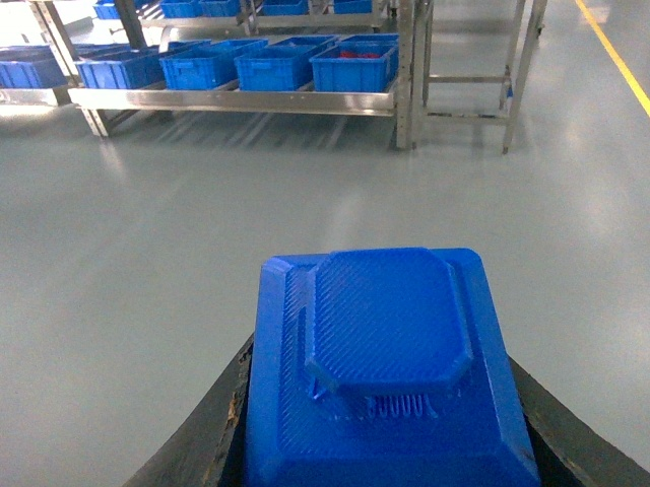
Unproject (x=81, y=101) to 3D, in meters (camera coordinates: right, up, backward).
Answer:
(-1.421, 0.857, -2.288)

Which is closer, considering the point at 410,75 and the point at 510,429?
the point at 510,429

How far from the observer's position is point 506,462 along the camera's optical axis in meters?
0.06

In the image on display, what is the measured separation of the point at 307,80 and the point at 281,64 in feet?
0.66

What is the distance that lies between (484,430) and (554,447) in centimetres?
1.0

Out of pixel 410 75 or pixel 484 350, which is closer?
pixel 484 350

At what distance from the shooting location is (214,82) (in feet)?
6.98

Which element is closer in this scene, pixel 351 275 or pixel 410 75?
pixel 351 275

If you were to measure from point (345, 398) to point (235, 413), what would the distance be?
0.02 metres

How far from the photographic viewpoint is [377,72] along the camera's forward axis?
183.5 centimetres

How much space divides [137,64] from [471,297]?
2.57 m

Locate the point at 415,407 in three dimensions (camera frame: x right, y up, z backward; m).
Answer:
(0.013, -0.024, -0.064)

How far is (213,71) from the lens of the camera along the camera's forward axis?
2101 millimetres

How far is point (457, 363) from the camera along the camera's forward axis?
6.3cm

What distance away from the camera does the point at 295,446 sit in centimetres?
6.2

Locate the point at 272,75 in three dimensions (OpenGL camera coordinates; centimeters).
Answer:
(-30.3, 87.6, -200.2)

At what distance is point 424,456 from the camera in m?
0.06

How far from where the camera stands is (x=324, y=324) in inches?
2.65

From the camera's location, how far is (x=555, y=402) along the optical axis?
0.254 ft

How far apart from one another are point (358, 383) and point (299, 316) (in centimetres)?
1.8
